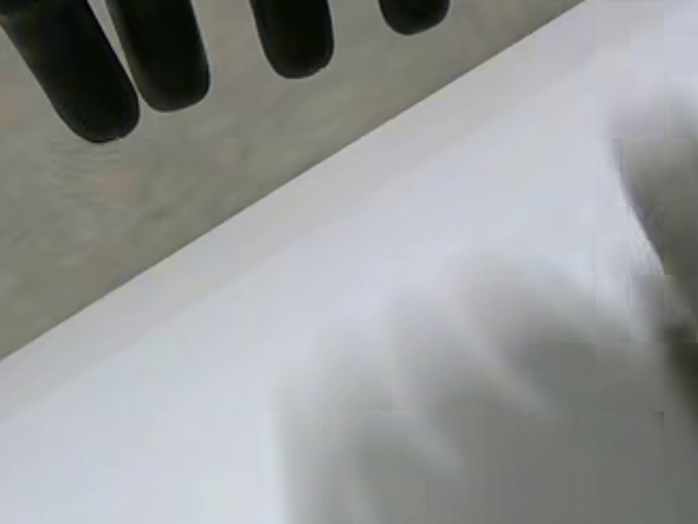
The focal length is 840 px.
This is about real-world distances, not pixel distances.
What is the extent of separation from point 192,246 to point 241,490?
0.364 meters

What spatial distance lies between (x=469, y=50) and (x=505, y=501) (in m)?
0.466

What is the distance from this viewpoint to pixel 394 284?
310 mm

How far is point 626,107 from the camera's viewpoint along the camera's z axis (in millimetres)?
335

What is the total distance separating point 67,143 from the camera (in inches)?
22.69

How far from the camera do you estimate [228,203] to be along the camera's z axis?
60.2cm

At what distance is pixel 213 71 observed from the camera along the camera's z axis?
574 millimetres

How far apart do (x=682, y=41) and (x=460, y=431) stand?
0.816 feet

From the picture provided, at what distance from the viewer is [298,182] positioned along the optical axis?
0.577m

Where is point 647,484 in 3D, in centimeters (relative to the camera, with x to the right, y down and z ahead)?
(5.6, 4.2, 15.4)

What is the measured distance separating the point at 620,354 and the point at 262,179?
433 mm

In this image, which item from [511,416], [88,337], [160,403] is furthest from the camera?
[88,337]

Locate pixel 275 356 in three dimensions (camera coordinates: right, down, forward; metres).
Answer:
(-0.027, 0.035, 0.313)

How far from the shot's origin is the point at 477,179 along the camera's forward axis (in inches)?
14.14

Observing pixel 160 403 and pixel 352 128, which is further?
pixel 352 128

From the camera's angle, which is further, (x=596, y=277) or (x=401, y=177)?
(x=401, y=177)

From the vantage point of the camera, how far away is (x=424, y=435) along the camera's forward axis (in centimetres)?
21.1

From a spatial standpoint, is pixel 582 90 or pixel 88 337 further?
pixel 88 337

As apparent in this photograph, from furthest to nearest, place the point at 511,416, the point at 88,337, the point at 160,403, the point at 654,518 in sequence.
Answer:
the point at 88,337 → the point at 160,403 → the point at 511,416 → the point at 654,518

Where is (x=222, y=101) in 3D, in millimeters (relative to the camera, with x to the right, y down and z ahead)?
(-87, -111, 581)

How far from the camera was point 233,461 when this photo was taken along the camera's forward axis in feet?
0.855

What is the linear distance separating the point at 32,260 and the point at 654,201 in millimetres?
471

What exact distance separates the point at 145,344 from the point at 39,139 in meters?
0.217
